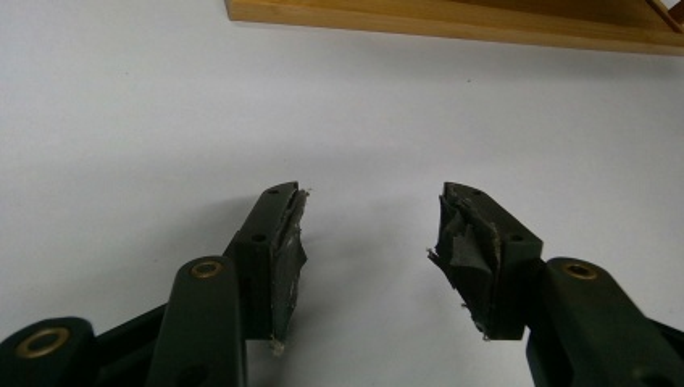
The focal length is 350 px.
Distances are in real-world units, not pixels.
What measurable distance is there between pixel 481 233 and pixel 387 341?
54 mm

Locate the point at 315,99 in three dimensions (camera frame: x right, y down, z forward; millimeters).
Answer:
(-12, -42, 155)

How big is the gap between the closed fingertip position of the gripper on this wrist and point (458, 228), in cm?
2.9

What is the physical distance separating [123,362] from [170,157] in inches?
3.13

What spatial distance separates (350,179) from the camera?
141mm

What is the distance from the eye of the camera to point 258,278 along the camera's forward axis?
67 millimetres

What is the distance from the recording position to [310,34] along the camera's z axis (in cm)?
17.3

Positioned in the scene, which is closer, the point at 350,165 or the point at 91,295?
the point at 91,295

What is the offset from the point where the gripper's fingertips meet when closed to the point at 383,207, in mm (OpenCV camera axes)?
(7, -2, 27)

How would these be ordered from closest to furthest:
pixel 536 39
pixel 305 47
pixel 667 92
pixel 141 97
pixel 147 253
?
pixel 147 253 → pixel 141 97 → pixel 305 47 → pixel 536 39 → pixel 667 92

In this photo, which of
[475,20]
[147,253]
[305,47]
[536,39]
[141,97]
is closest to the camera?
[147,253]

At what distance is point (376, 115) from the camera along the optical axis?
16.3 cm

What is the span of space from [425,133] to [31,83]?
153mm

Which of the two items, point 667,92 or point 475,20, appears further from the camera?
point 667,92

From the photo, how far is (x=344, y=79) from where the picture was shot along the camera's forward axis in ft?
0.546

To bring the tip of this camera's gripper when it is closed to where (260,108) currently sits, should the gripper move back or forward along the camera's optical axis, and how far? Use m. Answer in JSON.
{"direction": "forward", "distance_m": 0.029}

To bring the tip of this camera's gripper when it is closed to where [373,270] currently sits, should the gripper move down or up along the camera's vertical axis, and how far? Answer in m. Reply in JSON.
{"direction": "down", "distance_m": 0.020}

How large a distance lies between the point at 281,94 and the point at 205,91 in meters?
0.030

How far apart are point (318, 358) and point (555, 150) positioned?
0.176m

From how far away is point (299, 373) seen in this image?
0.103 meters

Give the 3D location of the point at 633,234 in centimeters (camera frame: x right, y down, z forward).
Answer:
(15.8, 2.2, 18.8)

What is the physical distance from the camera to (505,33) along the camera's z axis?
0.747 ft

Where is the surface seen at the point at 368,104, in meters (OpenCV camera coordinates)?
(0.012, -0.042, 0.165)

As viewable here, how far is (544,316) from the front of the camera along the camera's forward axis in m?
0.069

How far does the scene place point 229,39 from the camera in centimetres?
15.4

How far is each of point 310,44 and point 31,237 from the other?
5.23 inches

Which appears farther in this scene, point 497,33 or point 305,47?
point 497,33
